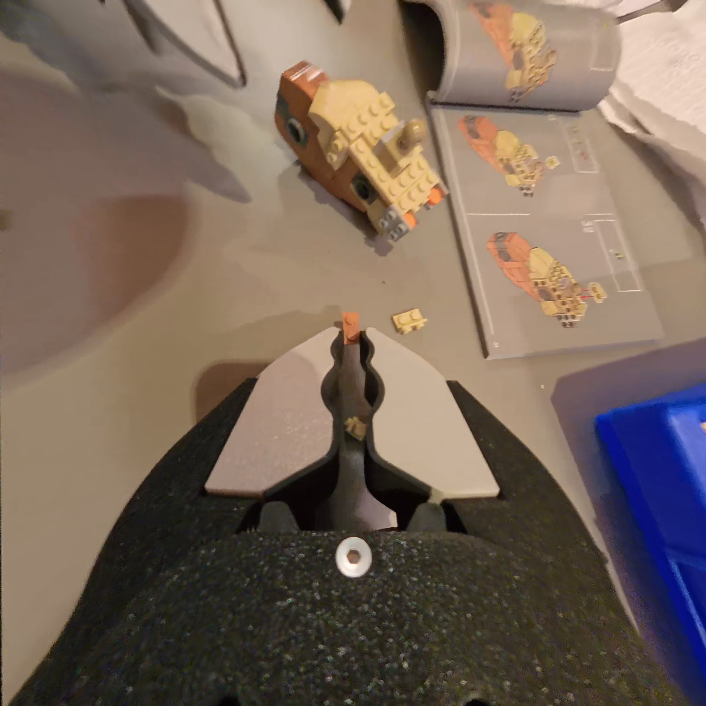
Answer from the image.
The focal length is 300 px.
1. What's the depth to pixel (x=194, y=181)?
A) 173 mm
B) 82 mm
A
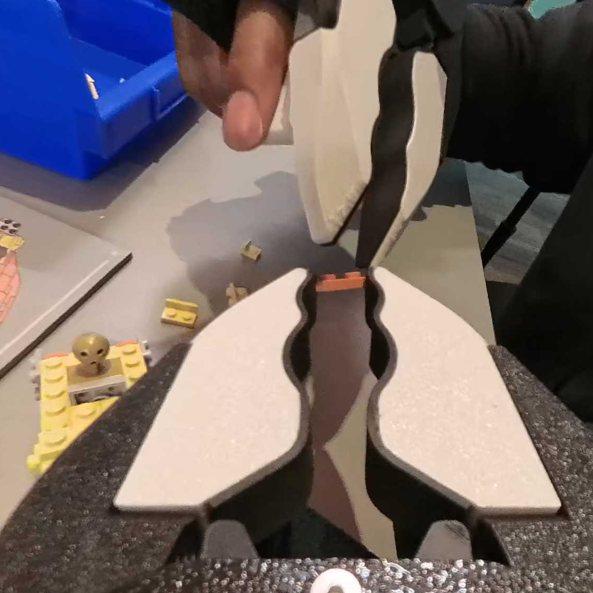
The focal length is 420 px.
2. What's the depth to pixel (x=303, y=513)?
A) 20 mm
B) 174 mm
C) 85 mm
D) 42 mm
B
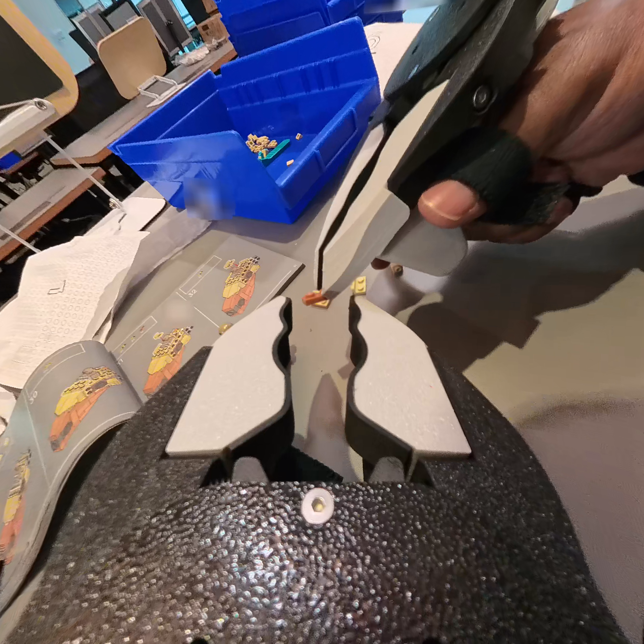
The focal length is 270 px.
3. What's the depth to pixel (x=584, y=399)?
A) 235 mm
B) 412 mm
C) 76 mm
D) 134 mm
D
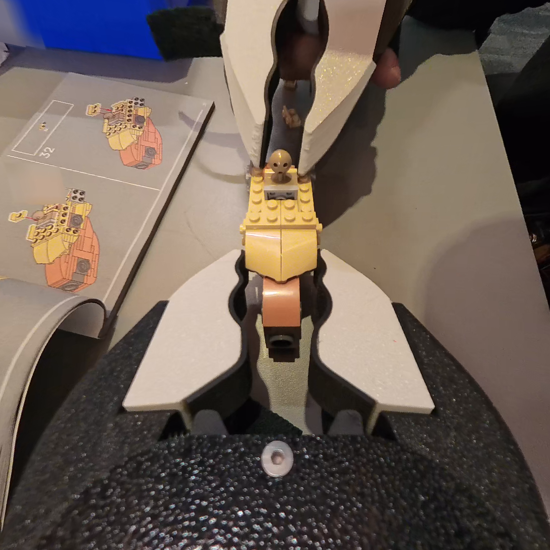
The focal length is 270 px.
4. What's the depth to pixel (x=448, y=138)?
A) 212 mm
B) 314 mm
A
